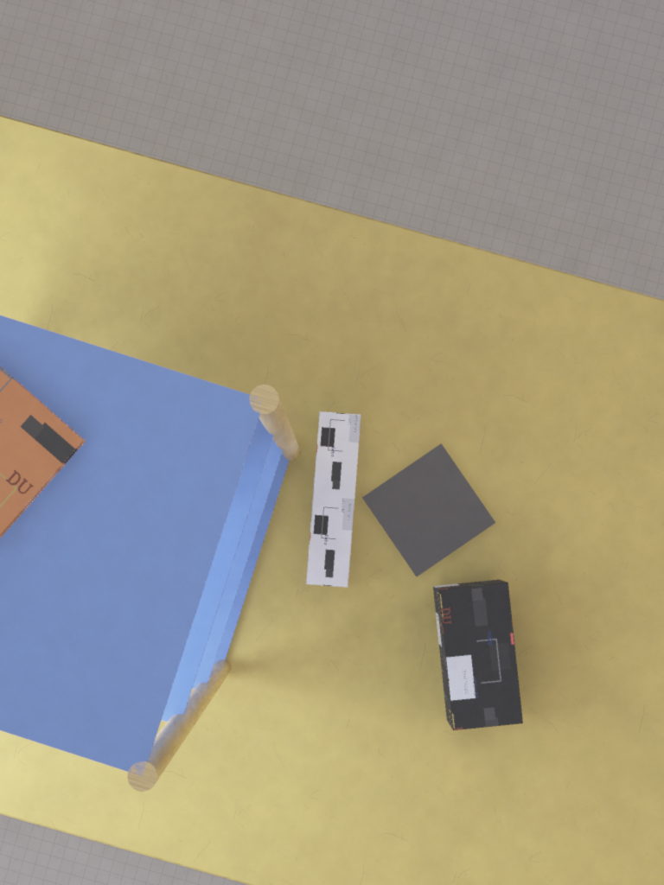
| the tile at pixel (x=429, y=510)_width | 0.1 m |
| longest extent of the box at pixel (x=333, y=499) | 0.2 m |
